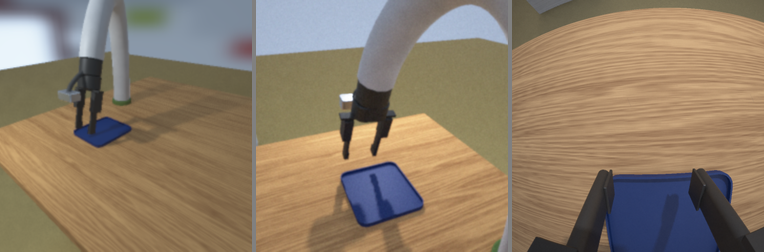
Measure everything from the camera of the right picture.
The camera depth at the tray at (660, 213) is 0.15 m.
The segment joining the tray at (660, 213) and point (563, 190) has a length of 0.13 m.
From point (642, 72) to point (729, 108) it is 0.11 m.
In camera coordinates, point (642, 72) has a depth of 0.16 m.
Seen from the camera, point (572, 137) lies at a depth of 0.17 m.
